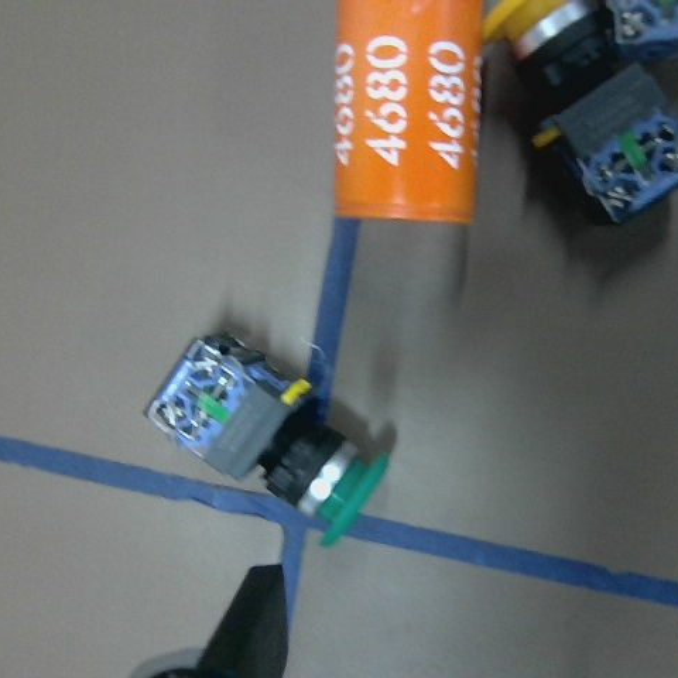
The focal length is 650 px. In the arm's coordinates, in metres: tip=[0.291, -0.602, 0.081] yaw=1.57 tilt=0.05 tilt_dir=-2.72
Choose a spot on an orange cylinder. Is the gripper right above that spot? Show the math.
Orange cylinder: pixel (407, 57)
Going straight down, the gripper lands at: (467, 474)
Gap right in the picture ≈ -0.017 m
Gap up in the picture ≈ 0.138 m
Picture right, in the arm's axes = (cos(yaw), sin(yaw)) = (cos(1.57), sin(1.57)) = (0.001, 1.000)
Picture up, in the arm's axes = (-sin(yaw), cos(yaw)) = (-1.000, 0.001)
Move = gap right * picture right + gap up * picture up = -0.017 * (0.001, 1.000) + 0.138 * (-1.000, 0.001) = (-0.138, -0.017) m
Goal = tip + move = (0.291, -0.602) + (-0.138, -0.017) = (0.153, -0.619) m
Length of the move = sqrt((-0.138)^2 + (-0.017)^2) = 0.139 m
Lined up (within 0.02 m)? 0.139 >= 0.02, so no
